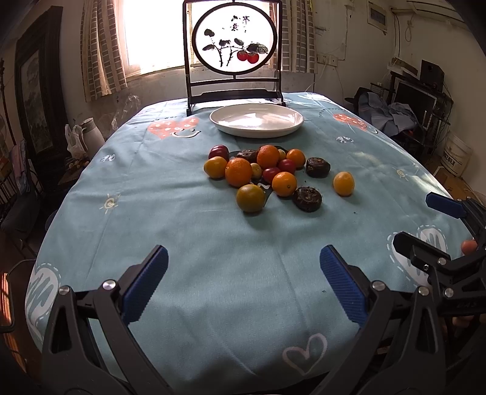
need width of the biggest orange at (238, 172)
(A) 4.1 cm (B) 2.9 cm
A
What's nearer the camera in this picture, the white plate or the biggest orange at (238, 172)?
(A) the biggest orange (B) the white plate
A
